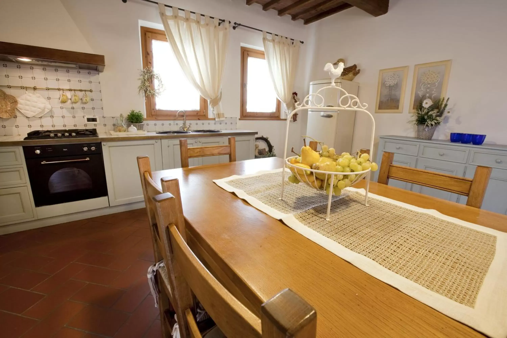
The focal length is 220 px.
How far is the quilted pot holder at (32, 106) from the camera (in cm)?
246.9
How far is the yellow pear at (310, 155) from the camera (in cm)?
85.5
